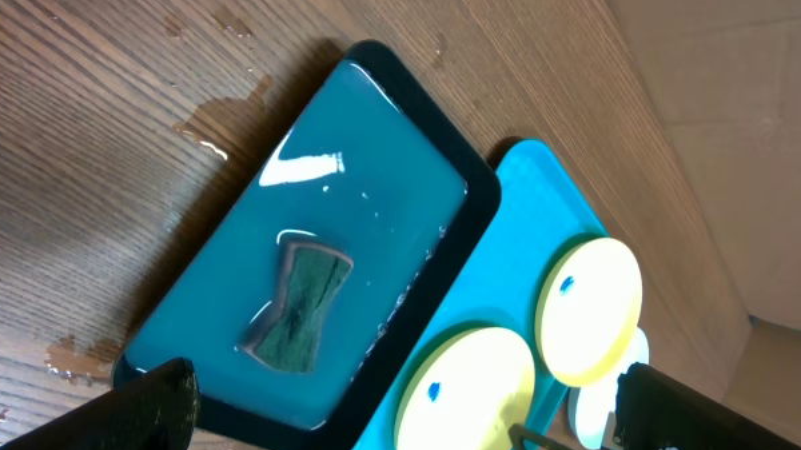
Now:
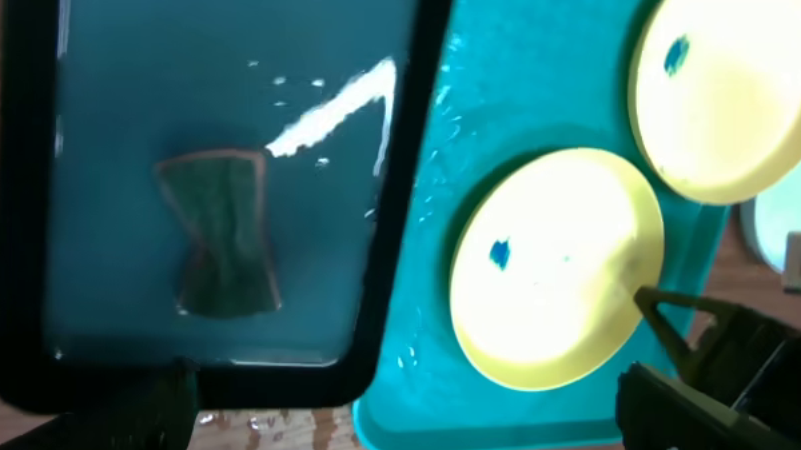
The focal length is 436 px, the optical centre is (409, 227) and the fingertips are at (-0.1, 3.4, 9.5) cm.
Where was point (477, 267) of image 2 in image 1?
[421, 395]
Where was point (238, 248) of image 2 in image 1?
[312, 320]
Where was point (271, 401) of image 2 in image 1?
[262, 443]
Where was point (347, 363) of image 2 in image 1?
[322, 433]
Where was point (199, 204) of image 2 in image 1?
[309, 281]
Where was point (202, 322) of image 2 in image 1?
[244, 363]
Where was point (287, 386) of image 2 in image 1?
[273, 434]
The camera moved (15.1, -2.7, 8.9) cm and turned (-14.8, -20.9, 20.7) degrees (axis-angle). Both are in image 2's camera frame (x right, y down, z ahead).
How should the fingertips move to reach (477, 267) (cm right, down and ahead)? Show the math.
In image 1: (421, 395)
Lens distortion: small
Corrected for the turn = (421, 395) rotated by (14.8, 20.9, -20.7) degrees = (623, 241)
Disparity in x = 623 − 477 = 146 px
Pixels from centre = 623 − 409 = 214 px
Depth = (focal length × move right − pixels from centre × move ahead) ÷ disparity = (436 × 15.1 − 214 × 8.9) ÷ 146 = (6583.6 − 1904.6) ÷ 146 = 4679 ÷ 146 = 32.0 cm
Right of the camera = (x − centre x) × depth ÷ focal length = (477 − 409) × 32.0 ÷ 436 = 5.0 cm
Down from the camera = (y − centre y) × depth ÷ focal length = (267 − 227) × 32.0 ÷ 436 = 2.9 cm
Offset = (right, down, depth) − fingertips = (5.0, 2.9, 32.0) − (-0.1, 3.4, 9.5) = (5.1, -0.5, 22.5) cm
If I closed now, would that point be between the fingertips? no
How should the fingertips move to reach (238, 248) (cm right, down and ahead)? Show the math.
In image 1: (312, 320)
Lens distortion: small
Corrected for the turn = (312, 320) rotated by (14.8, 20.9, -20.7) degrees = (489, 206)
Disparity in x = 489 − 238 = 251 px
Pixels from centre = 489 − 409 = 80 px
Depth = (focal length × move right − pixels from centre × move ahead) ÷ disparity = (436 × 15.1 − 80 × 8.9) ÷ 251 = (6583.6 − 712) ÷ 251 = 5871.6 ÷ 251 = 23.4 cm
Right of the camera = (x − centre x) × depth ÷ focal length = (238 − 409) × 23.4 ÷ 436 = -9.2 cm
Down from the camera = (y − centre y) × depth ÷ focal length = (248 − 227) × 23.4 ÷ 436 = 1.1 cm
Offset = (right, down, depth) − fingertips = (-9.2, 1.1, 23.4) − (-0.1, 3.4, 9.5) = (-9.1, -2.3, 13.9) cm
If I closed now, would that point be between the fingertips? no
